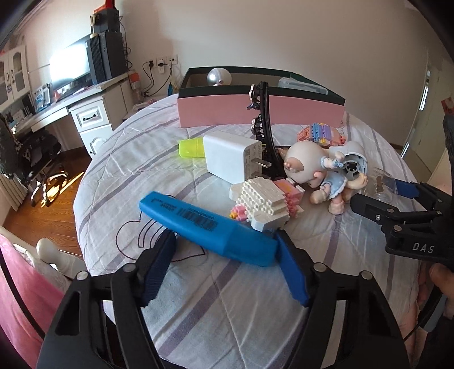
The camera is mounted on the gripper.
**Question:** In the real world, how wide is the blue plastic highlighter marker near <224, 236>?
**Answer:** approximately 0.022 meters

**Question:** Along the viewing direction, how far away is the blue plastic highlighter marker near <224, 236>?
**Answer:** approximately 0.095 meters

